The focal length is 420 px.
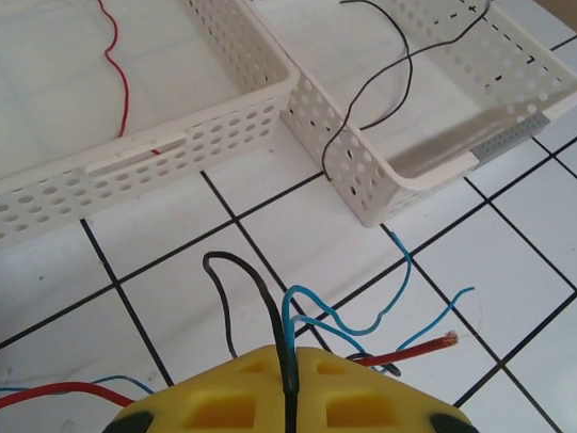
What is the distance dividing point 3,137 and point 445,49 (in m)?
0.423

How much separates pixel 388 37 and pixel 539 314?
12.36 inches

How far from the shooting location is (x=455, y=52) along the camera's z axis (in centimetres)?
42.8

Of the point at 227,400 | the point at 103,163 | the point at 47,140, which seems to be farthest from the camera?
the point at 47,140

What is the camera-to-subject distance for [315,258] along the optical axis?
1.071ft

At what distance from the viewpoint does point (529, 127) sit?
30.8 cm

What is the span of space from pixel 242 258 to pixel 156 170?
0.301 ft

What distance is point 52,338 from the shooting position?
0.274m

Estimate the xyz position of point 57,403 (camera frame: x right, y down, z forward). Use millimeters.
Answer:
(-143, 116, 257)

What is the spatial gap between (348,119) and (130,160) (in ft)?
0.499

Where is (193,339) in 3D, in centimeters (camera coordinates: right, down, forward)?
(-6.5, 8.4, 28.6)

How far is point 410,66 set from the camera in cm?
42.9

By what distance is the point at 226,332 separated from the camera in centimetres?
29.1

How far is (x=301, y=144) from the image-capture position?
0.378m

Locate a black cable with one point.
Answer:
(272, 308)

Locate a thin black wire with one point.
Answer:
(411, 70)

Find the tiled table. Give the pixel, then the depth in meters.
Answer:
[541, 276], 0.344 meters

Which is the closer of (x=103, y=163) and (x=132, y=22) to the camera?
(x=103, y=163)

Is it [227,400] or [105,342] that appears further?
[105,342]

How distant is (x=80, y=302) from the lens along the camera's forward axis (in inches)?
11.34
